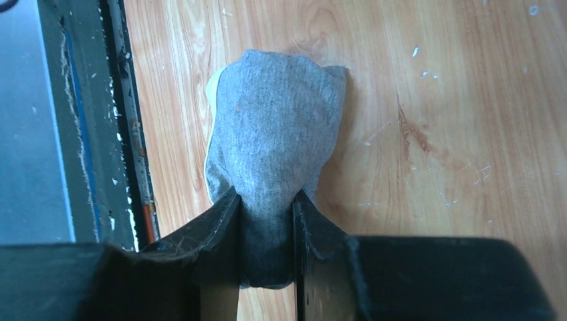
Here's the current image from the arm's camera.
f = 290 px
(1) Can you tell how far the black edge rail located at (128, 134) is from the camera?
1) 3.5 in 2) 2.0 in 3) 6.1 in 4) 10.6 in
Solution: 4) 10.6 in
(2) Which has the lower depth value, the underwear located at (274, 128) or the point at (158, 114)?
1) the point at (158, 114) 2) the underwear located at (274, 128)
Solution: 2) the underwear located at (274, 128)
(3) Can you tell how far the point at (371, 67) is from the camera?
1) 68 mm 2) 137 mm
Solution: 2) 137 mm
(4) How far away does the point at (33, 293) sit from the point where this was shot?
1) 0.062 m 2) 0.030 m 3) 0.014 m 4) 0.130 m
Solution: 2) 0.030 m
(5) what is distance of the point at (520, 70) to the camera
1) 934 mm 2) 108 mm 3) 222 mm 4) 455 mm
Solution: 2) 108 mm
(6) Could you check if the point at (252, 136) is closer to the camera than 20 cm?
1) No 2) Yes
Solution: 2) Yes
